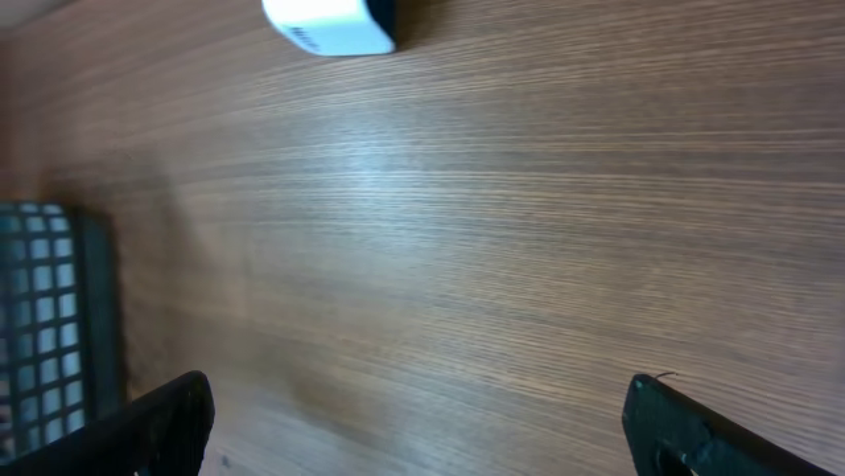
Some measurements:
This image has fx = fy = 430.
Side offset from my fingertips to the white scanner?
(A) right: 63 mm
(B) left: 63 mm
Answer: B
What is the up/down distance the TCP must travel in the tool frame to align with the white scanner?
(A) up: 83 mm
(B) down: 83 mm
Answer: A
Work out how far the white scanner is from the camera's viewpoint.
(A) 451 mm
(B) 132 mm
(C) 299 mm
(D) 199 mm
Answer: C
